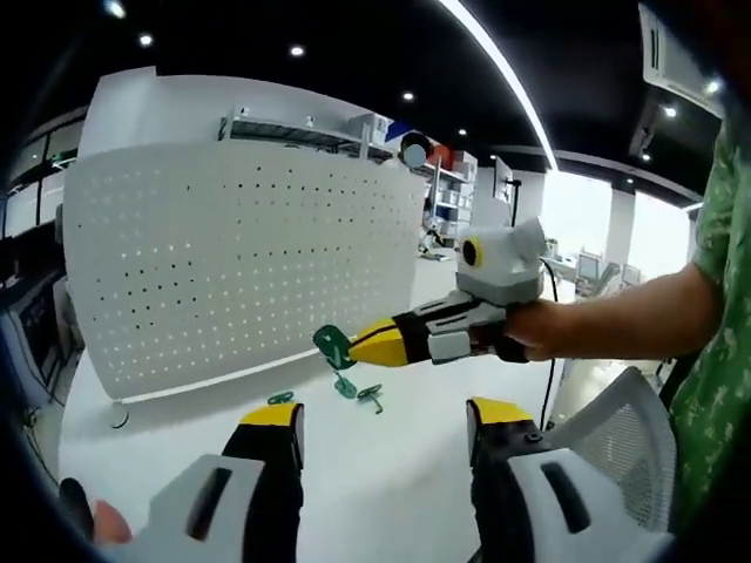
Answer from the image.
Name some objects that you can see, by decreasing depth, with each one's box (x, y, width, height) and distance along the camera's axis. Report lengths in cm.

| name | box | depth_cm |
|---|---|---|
| computer monitor | [577, 252, 23, 30] | 276.7 |
| metal shelf | [219, 117, 174, 45] | 168.0 |

